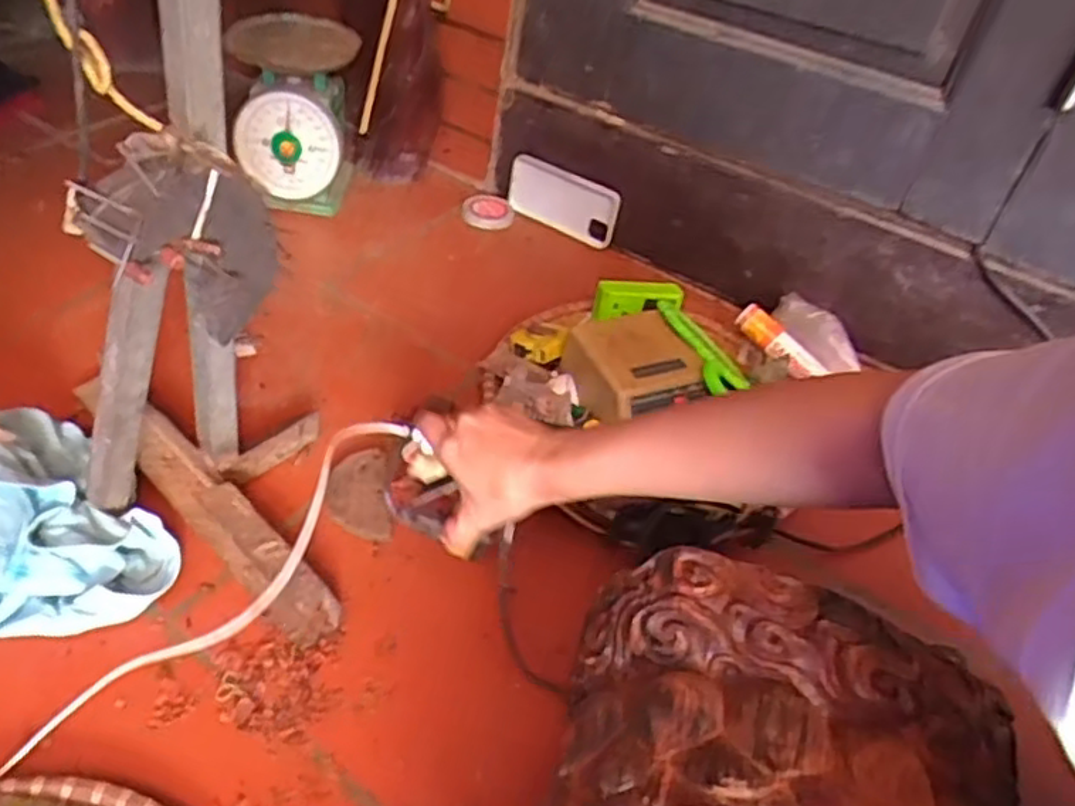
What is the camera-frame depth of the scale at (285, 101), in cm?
107.5
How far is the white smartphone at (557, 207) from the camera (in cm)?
108.7
